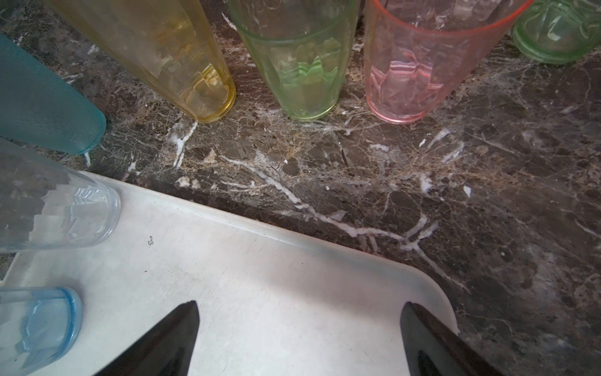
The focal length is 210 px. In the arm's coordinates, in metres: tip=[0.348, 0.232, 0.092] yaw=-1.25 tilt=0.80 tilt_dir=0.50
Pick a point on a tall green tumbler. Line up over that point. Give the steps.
Tall green tumbler: pixel (303, 77)
Going straight down, the gripper lands at: (313, 295)
Offset right in the picture ≈ 0.005 m (measured in the arm's xy plane; from this camera angle, the point appears left of the landing spot)
Offset up in the picture ≈ 0.134 m
Picture right, in the arm's axes = (cos(yaw), sin(yaw)) = (cos(-1.25), sin(-1.25)) = (0.315, -0.949)
Picture up, in the arm's axes = (-sin(yaw), cos(yaw)) = (0.949, 0.315)
Move = offset right · picture right + offset up · picture up = 0.005 · (0.315, -0.949) + 0.134 · (0.949, 0.315) = (0.129, 0.037) m
Goal = tip + move = (0.348, 0.232) + (0.129, 0.037) = (0.477, 0.269) m
Length of the move = √(0.129² + 0.037²) = 0.134 m
Lined up already (within 0.02 m)? 0.134 ≥ 0.02, so no
